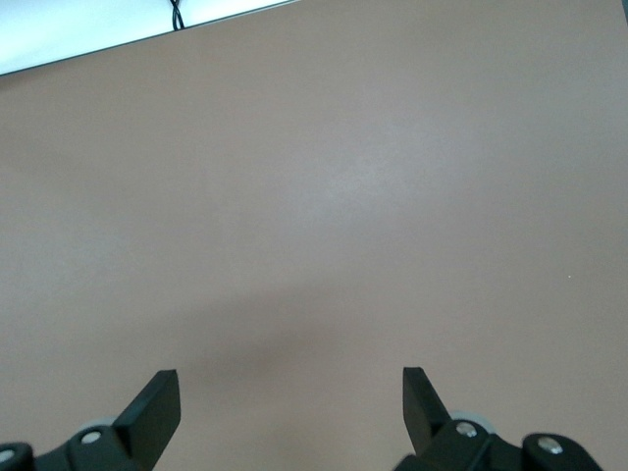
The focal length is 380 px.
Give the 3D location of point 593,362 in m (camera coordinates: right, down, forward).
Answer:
(0.483, 0.219, 0.656)

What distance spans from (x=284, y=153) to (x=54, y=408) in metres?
0.604

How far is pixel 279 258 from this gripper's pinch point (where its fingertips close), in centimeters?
49.4

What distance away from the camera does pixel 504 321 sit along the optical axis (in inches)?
25.80

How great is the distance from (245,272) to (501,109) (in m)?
0.519

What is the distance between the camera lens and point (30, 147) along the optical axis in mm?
653

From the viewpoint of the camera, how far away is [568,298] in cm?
65.3

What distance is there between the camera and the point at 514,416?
0.661 m

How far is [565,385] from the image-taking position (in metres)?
0.658

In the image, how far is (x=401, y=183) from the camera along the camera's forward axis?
2.128 feet

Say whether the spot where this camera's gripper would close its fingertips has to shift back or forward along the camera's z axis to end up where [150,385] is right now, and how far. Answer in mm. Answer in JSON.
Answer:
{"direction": "back", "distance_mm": 28}

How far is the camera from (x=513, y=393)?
65.9 centimetres

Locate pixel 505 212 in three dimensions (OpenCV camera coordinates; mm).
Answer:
(325, -42, 649)

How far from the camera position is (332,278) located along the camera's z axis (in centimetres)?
65.5

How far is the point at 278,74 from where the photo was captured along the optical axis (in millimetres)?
644

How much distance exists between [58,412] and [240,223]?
1.533 feet

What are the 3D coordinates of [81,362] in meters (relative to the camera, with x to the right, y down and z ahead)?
(-0.413, 0.221, 0.662)

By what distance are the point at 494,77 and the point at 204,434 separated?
0.797m

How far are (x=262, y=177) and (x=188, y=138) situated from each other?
14.3 centimetres

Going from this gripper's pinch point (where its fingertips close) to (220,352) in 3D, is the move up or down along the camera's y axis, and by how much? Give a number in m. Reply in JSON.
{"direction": "down", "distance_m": 0.142}

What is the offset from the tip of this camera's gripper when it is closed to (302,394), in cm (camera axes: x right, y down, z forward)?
(-1.3, 21.6, 49.8)

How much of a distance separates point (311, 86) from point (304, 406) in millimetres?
553
